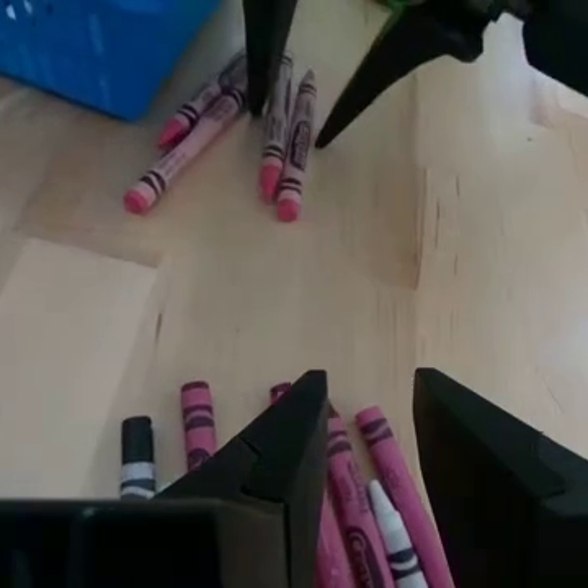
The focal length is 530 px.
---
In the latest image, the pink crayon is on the left.
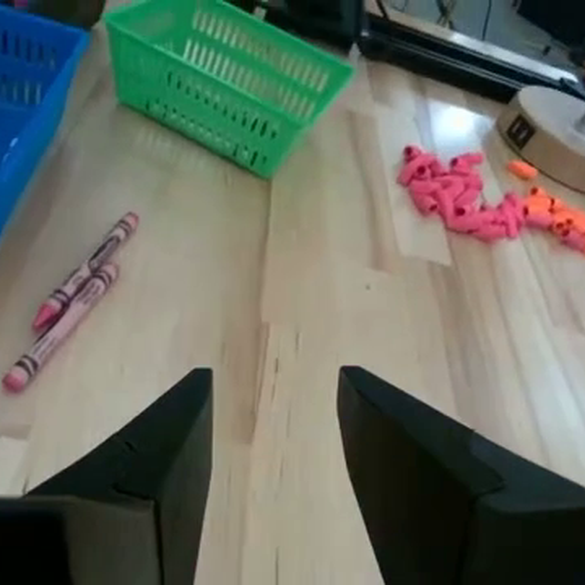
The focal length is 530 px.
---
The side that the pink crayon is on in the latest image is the left.
